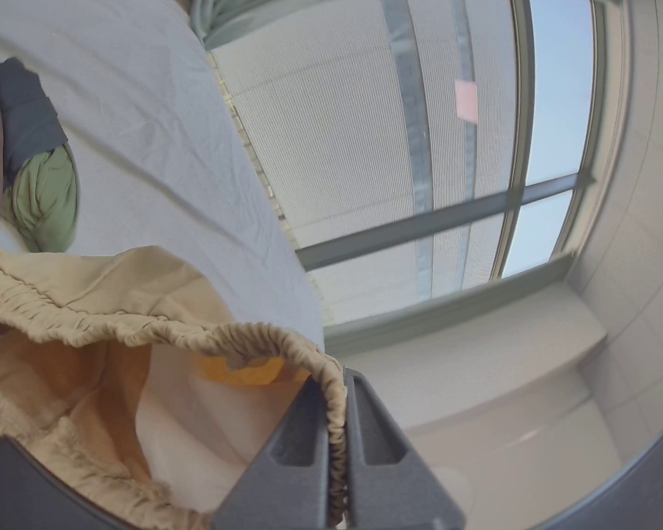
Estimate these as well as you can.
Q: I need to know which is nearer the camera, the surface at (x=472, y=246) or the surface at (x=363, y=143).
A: surface at (x=363, y=143)
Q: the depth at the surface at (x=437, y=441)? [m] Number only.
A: 1.95
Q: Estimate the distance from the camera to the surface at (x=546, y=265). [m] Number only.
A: 1.85
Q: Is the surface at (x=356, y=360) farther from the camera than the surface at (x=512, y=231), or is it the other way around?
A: surface at (x=356, y=360)
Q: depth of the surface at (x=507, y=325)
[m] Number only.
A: 1.99
